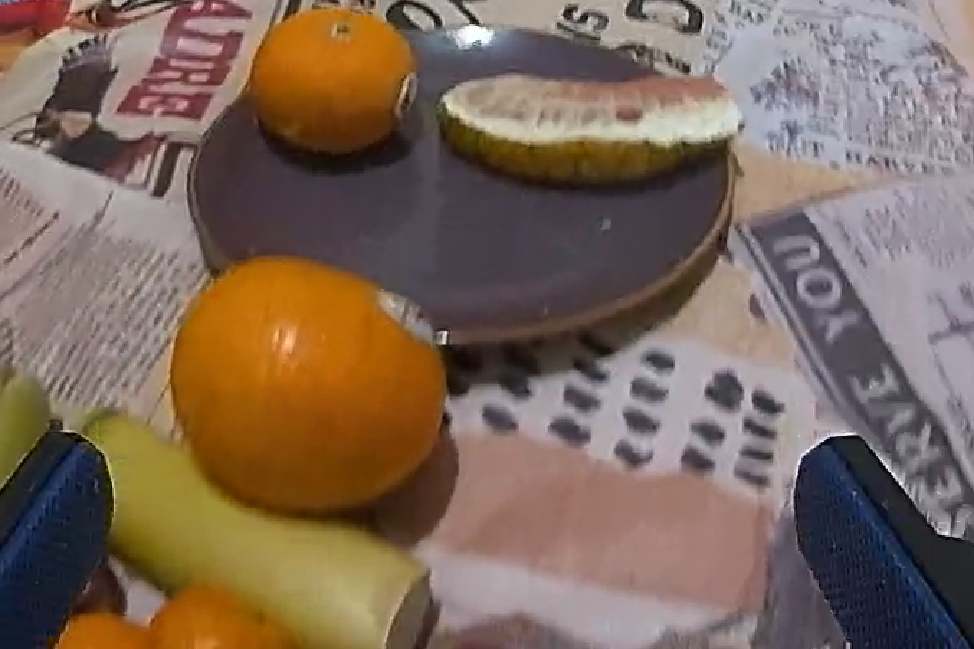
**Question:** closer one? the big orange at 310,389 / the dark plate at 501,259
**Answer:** In the comparison between the big orange at 310,389 and the dark plate at 501,259, the closer to the camera is the big orange.

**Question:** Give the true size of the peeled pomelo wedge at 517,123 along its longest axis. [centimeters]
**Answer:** The longest side of the peeled pomelo wedge at 517,123 is approximately 11.0 cm.

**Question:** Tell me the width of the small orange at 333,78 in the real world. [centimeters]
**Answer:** The small orange at 333,78 is approximately 6.3 cm in width.

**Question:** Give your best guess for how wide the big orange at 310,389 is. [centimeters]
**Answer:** In reality, the big orange at 310,389 is 6.4 cm wide.

